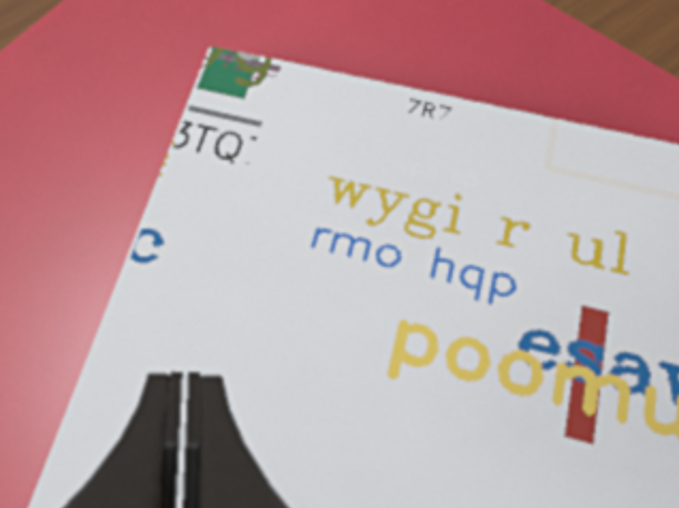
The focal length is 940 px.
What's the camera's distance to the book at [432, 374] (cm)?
20.0cm
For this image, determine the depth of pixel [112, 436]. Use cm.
19.1cm
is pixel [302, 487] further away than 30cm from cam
no
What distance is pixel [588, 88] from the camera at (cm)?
24.3cm
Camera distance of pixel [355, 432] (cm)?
19.4cm
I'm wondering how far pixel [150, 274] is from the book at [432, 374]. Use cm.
6.4cm
